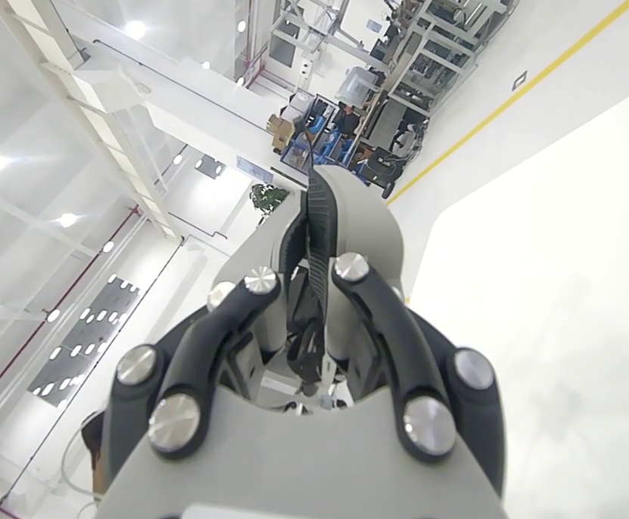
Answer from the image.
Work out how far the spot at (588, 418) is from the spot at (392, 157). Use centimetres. 398.1 centimetres
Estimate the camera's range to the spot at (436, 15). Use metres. 3.400 metres
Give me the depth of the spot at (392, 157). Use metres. 3.986 metres
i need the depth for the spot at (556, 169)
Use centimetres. 48.5 centimetres
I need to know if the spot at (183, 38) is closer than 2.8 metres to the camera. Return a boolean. False
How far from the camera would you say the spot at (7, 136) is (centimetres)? 344.1 centimetres
